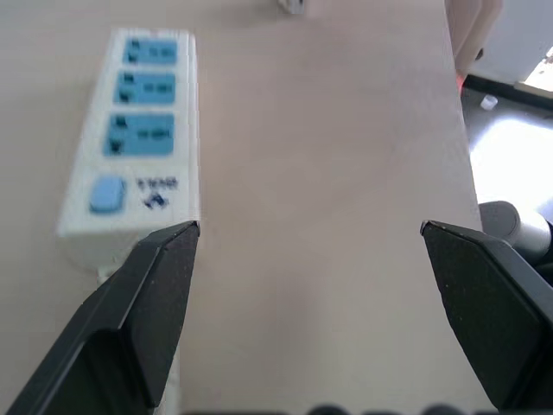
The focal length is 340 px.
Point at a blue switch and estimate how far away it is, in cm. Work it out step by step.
Pixel: (108, 190)
Opposite edges: (91, 194), (123, 194)
Span in pixels = 123 - 91 = 32 px
Real span ≈ 1.3 cm
Distance from the camera = focal length * real span / span in pixels = 340 * 1.3 / 32 = 13.8 cm
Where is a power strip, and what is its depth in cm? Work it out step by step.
Pixel: (133, 186)
Opposite edges: (81, 136), (198, 166)
Span in pixels = sqrt((198 - 81)^2 + (166 - 136)^2) = 121 px
Real span ≈ 5.8 cm
Distance from the camera = focal length * real span / span in pixels = 340 * 5.8 / 121 = 16.3 cm
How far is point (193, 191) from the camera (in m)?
0.15
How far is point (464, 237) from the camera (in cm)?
8.2
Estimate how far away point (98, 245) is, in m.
0.14
